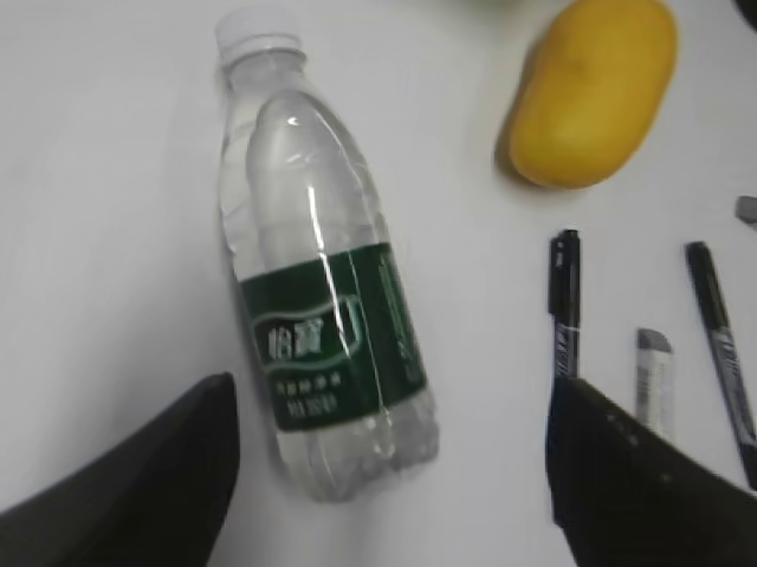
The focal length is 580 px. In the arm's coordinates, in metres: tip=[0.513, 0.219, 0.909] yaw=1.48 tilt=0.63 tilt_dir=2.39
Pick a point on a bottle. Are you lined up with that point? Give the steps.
Bottle: at (335, 347)
Going straight down, the gripper lands at: (284, 392)
Offset right in the picture ≈ 0.014 m
Offset up in the picture ≈ 0.015 m
Picture right, in the arm's axes = (cos(yaw), sin(yaw)) = (cos(1.48), sin(1.48)) = (0.091, 0.996)
Picture up, in the arm's axes = (-sin(yaw), cos(yaw)) = (-0.996, 0.091)
Move = offset right · picture right + offset up · picture up = 0.014 · (0.091, 0.996) + 0.015 · (-0.996, 0.091) = (-0.014, 0.015) m
New position = tip + move = (0.513, 0.219) + (-0.014, 0.015) = (0.499, 0.234) m
Length of the move = √((-0.014)² + 0.015²) = 0.021 m
Lined up (within 0.02 m)? 0.021 ≥ 0.02, so no
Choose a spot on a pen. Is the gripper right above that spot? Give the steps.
Pen: at (565, 247)
Going straight down, the gripper lands at: (284, 392)
Offset right in the picture ≈ 0.148 m
Offset up in the picture ≈ 0.064 m
Picture right, in the arm's axes = (cos(yaw), sin(yaw)) = (cos(1.48), sin(1.48)) = (0.091, 0.996)
Picture up, in the arm's axes = (-sin(yaw), cos(yaw)) = (-0.996, 0.091)
Move = offset right · picture right + offset up · picture up = 0.148 · (0.091, 0.996) + 0.064 · (-0.996, 0.091) = (-0.050, 0.153) m
New position = tip + move = (0.513, 0.219) + (-0.050, 0.153) = (0.463, 0.372) m
Length of the move = √((-0.050)² + 0.153²) = 0.161 m
Lined up (within 0.02 m)? 0.161 ≥ 0.02, so no
